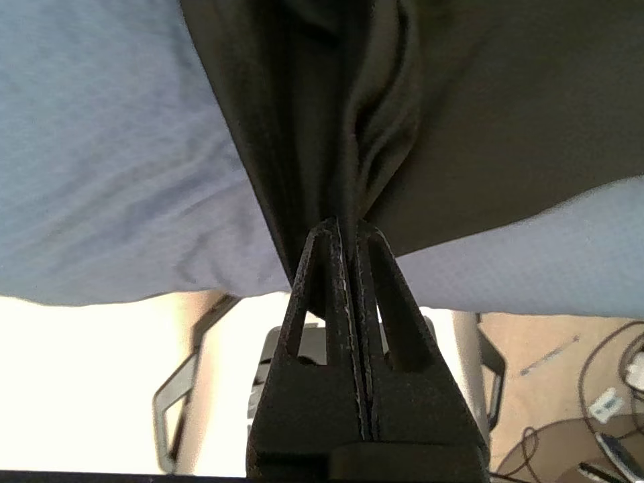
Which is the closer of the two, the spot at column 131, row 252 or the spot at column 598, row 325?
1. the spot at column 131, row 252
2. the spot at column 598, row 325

1. the spot at column 131, row 252

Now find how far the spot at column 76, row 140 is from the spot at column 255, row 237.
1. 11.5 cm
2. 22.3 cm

1. 11.5 cm

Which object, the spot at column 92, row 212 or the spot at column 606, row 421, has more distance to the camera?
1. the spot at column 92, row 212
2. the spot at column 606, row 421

2. the spot at column 606, row 421

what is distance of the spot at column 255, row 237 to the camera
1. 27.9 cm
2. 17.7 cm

1. 27.9 cm

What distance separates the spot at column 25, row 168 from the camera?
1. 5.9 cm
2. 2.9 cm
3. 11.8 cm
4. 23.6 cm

4. 23.6 cm

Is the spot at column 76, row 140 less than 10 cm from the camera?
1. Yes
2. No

2. No

